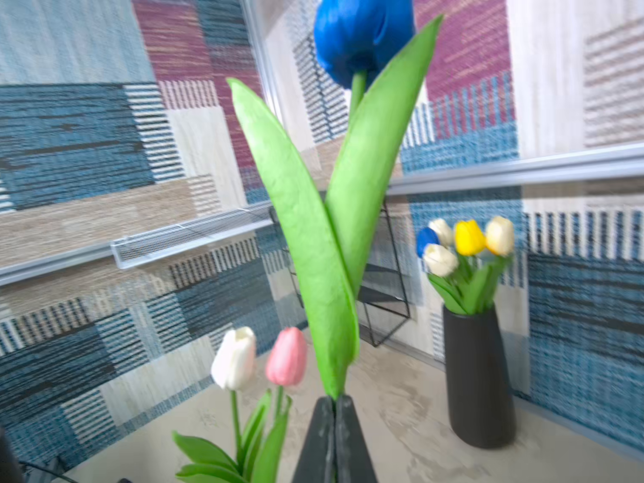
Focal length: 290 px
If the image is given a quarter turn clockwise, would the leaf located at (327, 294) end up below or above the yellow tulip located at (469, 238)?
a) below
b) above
b
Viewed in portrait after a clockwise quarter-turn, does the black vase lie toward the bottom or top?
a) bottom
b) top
a
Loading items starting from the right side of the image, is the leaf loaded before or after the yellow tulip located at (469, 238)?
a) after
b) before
a
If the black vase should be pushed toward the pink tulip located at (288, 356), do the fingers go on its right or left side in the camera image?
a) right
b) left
a
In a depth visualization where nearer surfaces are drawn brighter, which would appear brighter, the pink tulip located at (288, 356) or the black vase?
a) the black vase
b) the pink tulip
b
